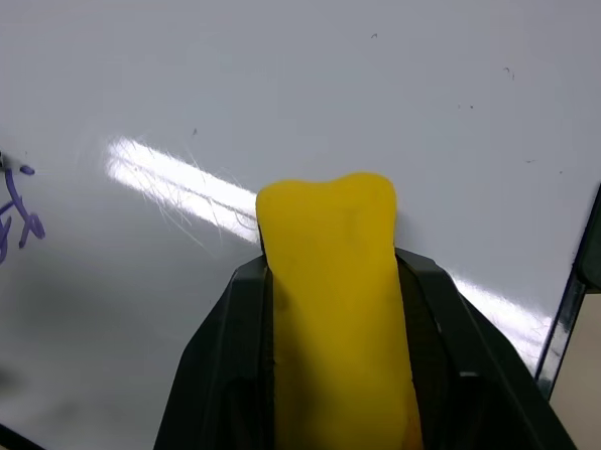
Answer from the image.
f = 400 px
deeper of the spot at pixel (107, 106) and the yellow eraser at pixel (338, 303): spot at pixel (107, 106)
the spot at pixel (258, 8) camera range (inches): 5.1
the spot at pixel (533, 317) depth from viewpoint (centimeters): 10.3
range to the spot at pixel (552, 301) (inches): 4.1
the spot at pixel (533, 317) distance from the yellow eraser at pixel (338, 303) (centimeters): 5.5
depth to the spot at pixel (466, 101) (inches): 4.7
